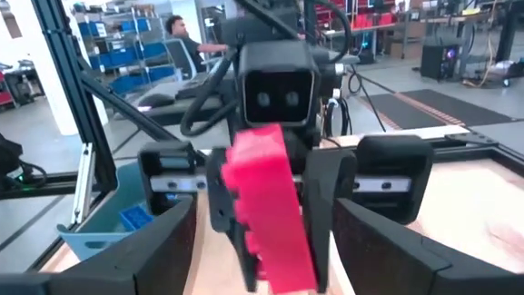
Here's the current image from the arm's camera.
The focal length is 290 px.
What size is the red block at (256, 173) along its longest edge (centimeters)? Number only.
6.8
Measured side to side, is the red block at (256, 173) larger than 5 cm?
no
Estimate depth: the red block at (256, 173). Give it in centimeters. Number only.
10.1
